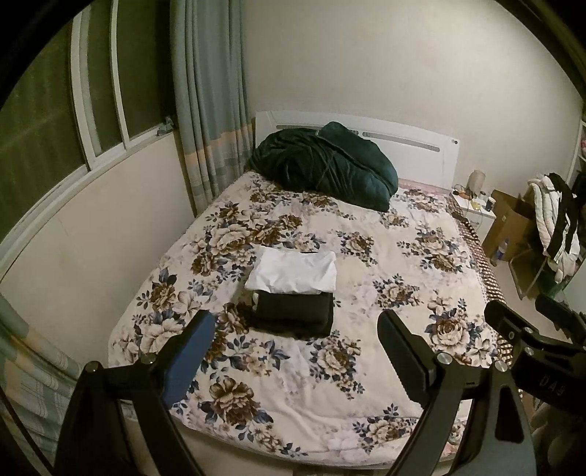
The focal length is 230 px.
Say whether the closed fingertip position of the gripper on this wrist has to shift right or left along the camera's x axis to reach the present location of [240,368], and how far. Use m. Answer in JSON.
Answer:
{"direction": "left", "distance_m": 0.164}

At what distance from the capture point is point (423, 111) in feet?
4.89

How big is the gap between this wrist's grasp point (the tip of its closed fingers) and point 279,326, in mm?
618

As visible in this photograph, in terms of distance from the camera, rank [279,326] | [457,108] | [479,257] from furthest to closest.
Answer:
[457,108], [479,257], [279,326]

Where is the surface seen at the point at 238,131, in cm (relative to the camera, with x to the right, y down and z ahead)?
(-48.5, -102.5, 174.4)

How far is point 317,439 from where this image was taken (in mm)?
434

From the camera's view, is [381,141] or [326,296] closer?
[326,296]

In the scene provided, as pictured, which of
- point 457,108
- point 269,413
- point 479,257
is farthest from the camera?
point 457,108

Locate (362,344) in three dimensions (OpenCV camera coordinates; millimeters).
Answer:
(223, 312, 662)

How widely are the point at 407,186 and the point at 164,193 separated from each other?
1.79 meters

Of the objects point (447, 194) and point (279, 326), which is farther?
point (447, 194)

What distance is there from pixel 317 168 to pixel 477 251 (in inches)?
45.79

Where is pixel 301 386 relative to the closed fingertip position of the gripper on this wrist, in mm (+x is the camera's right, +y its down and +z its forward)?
(20, 360, 428)

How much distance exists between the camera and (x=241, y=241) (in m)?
1.05

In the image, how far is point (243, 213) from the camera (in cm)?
121.4

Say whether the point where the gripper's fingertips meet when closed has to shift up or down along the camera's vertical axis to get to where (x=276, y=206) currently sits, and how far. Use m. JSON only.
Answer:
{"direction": "up", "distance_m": 0.273}

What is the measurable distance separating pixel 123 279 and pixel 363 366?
123.0 centimetres

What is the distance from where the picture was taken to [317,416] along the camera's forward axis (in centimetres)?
48.7

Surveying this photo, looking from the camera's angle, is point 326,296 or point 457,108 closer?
point 326,296

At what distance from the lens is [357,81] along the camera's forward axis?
1480 millimetres

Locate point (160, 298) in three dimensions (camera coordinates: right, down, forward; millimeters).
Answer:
(-560, 208, 804)

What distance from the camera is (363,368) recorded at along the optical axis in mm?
598

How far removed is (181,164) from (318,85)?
1318 millimetres

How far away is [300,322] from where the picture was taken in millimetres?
683

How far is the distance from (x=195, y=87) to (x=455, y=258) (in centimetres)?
185.3

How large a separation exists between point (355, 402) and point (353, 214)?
37.60 inches

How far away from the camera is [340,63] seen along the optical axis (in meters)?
1.40
